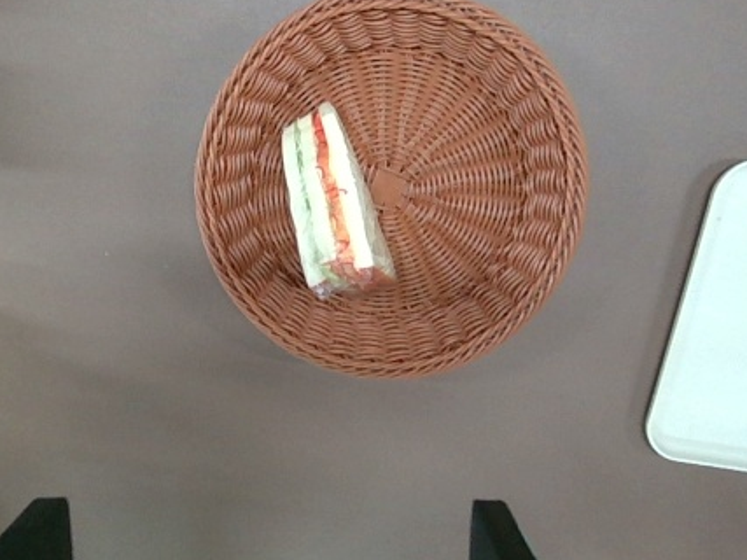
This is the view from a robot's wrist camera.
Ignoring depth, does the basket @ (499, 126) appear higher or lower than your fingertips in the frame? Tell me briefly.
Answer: The basket @ (499, 126) is higher in the frame.
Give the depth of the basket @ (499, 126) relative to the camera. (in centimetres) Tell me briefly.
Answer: 53.3 centimeters from the camera.
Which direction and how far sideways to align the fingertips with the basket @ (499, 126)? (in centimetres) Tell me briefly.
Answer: It's 15.0 centimeters to the right.
